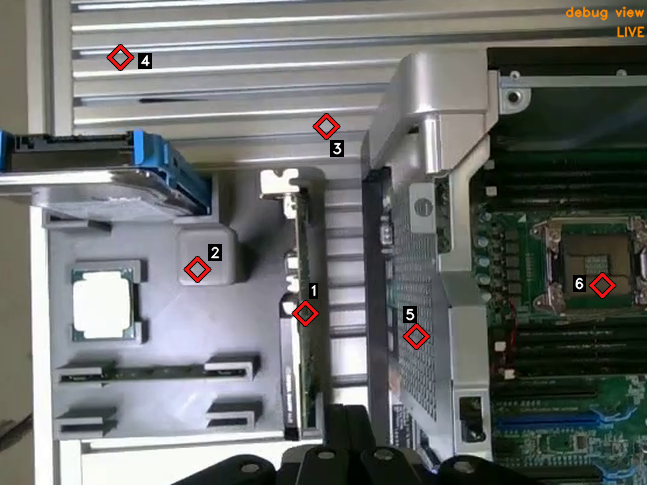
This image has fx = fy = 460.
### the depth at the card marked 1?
0.294 meters

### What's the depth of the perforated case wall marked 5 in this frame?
0.268 meters

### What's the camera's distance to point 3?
0.379 meters

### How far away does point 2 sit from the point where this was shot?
0.223 meters

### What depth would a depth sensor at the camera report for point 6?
0.357 meters

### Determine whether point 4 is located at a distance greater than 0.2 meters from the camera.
yes

